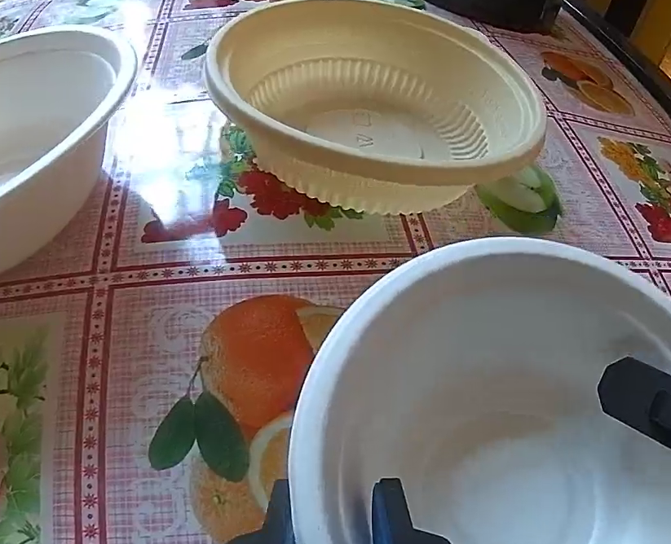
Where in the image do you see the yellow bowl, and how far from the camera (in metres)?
(377,99), 0.259 metres

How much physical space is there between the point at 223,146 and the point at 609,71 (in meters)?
0.346

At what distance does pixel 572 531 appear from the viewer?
0.127m

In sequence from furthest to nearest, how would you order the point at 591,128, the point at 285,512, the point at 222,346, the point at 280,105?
the point at 591,128 → the point at 280,105 → the point at 222,346 → the point at 285,512

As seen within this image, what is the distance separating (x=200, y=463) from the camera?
5.38 inches

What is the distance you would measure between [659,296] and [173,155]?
20.2 centimetres

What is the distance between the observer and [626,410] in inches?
4.84

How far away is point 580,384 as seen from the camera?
0.146 meters

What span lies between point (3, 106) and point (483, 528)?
0.893 feet

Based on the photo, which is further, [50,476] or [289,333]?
[289,333]

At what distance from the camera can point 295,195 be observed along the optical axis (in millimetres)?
210

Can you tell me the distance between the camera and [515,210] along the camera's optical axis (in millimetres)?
225

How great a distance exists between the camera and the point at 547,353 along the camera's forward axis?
0.488 ft

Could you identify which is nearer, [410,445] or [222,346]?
[410,445]

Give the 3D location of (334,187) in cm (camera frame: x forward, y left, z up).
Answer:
(18.4, 0.0, 3.1)

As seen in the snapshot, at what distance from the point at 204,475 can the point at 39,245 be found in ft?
0.351

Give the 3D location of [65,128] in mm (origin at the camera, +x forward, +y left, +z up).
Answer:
(206, 124, 73)

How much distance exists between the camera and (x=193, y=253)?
0.185 metres
